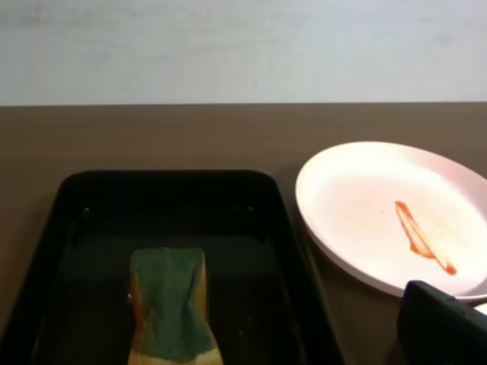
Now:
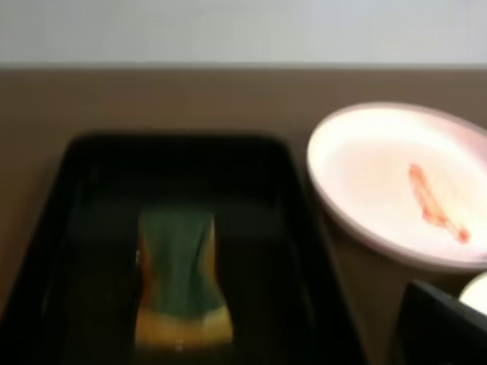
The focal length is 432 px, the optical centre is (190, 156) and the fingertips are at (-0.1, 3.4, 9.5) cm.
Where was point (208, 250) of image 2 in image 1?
[200, 288]
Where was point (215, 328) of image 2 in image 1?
out of view
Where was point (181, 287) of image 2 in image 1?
[173, 328]
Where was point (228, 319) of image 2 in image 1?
[219, 360]
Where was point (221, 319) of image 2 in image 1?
[213, 360]
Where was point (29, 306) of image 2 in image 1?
[21, 349]
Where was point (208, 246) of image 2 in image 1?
[199, 284]
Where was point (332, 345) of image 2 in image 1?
out of view
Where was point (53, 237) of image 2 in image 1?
[45, 278]
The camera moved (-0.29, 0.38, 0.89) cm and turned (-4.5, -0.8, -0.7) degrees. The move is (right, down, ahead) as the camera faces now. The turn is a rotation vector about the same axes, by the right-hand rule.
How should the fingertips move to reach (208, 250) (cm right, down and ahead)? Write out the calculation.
Match in image 1: (200, 288)
Lens distortion: small
Without the rotation = (200, 288) rotated by (4.5, 0.8, 0.7) degrees = (204, 252)
Shift in x = 204 − 208 = -4 px, too small to triangulate
Depth ≈ 28.6 cm
Right of the camera = (x − centre x) × depth / focal length = (208 − 190) × 28.6 / 432 = 1.2 cm
Down from the camera = (y − centre y) × depth / focal length = (250 − 156) × 28.6 / 432 = 6.2 cm
From the fingertips = (right, down, depth) − fingertips = (1.2, 6.2, 28.6) − (-0.1, 3.4, 9.5) = (1.3, 2.8, 19.1) cm
Is that point where the fingertips would close? no
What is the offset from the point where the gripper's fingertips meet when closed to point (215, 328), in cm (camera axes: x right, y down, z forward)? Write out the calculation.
Match in image 1: out of view, so can't triangulate
Depth ≈ 24.9 cm
Right of the camera = (x − centre x) × depth / focal length = (215 − 190) × 24.9 / 432 = 1.4 cm
Down from the camera = (y − centre y) × depth / focal length = (328 − 156) × 24.9 / 432 = 9.9 cm
From the fingertips = (right, down, depth) − fingertips = (1.4, 9.9, 24.9) − (-0.1, 3.4, 9.5) = (1.5, 6.5, 15.4) cm
Is that point where the fingertips would close? no
